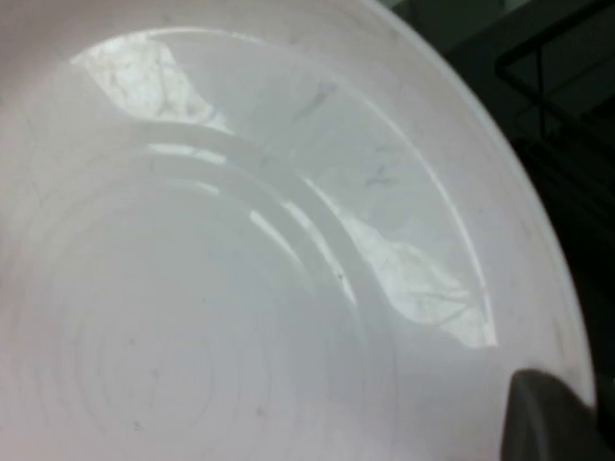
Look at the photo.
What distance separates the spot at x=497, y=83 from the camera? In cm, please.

62.1 centimeters

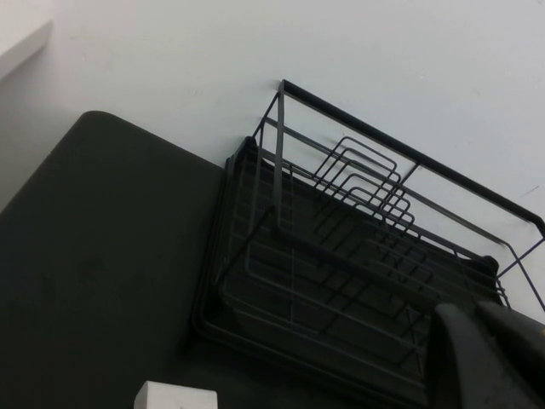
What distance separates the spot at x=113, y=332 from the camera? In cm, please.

41.1 centimeters

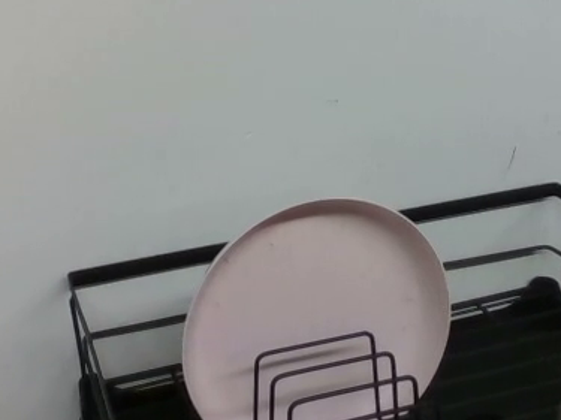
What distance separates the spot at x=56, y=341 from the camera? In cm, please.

69.8 centimeters

